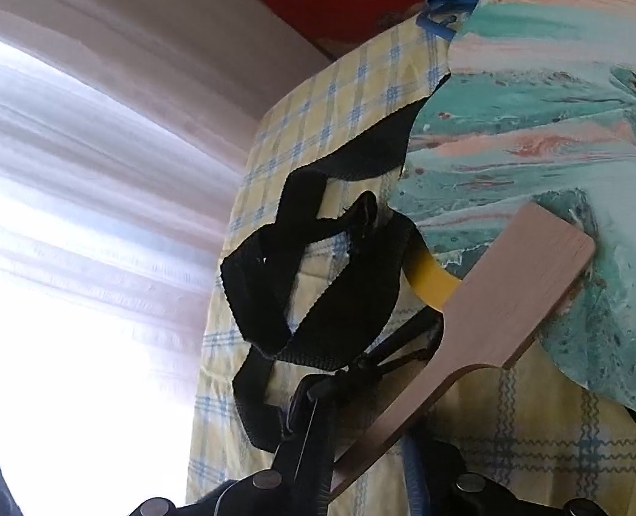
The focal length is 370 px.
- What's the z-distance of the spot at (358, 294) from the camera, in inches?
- 5.4 inches or so.
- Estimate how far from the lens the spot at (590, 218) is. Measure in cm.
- 7.2 centimeters or so.
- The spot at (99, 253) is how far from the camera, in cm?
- It's about 36.9 centimeters away.
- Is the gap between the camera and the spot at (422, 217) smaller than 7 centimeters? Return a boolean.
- False
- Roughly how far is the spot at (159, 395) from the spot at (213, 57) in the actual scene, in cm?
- Roughly 41.3 centimeters in a straight line.
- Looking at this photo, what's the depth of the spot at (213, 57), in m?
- 0.365 meters or so.
